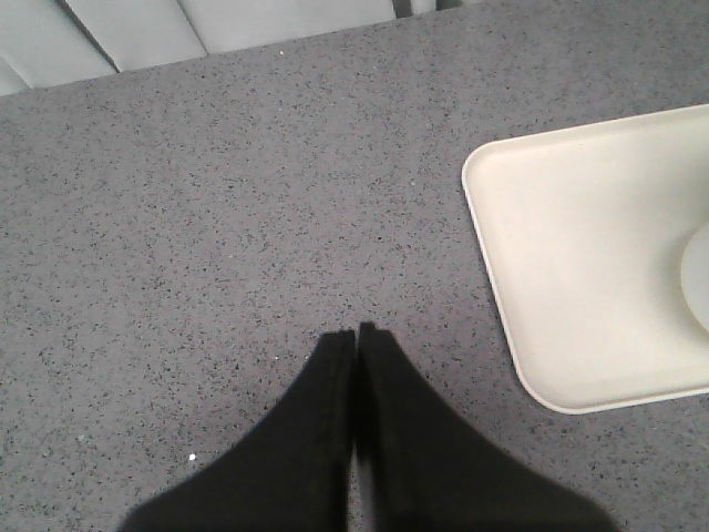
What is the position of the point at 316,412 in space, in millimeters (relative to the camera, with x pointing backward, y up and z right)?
(-85, -27, -6)

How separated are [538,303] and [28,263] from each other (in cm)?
41.3

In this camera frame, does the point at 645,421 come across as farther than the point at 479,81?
No

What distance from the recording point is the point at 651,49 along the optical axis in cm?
49.9

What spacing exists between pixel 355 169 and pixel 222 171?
0.118m

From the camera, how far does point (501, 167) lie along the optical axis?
0.454 m

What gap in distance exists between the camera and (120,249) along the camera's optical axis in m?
0.456

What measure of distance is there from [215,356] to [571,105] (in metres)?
0.365

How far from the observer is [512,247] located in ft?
1.383

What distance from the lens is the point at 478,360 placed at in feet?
1.270

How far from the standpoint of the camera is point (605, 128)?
454 mm

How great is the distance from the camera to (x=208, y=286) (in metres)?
0.433

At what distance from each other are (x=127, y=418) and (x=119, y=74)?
1.110 ft

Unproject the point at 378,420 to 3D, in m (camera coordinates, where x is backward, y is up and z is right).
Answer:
(-0.084, -0.028, 0.004)

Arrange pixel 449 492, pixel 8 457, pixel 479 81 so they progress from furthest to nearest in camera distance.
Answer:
pixel 479 81 > pixel 8 457 > pixel 449 492

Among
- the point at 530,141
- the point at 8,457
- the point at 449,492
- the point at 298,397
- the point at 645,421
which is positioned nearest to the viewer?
the point at 449,492

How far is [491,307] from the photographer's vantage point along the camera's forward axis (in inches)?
15.90

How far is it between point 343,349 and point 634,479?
0.320 meters

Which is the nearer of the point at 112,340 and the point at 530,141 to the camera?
the point at 112,340

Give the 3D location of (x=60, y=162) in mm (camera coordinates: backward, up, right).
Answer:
(-503, 73, -271)

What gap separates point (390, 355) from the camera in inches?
4.17

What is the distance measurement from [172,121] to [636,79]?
1.386 feet

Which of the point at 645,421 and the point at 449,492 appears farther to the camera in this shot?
the point at 645,421
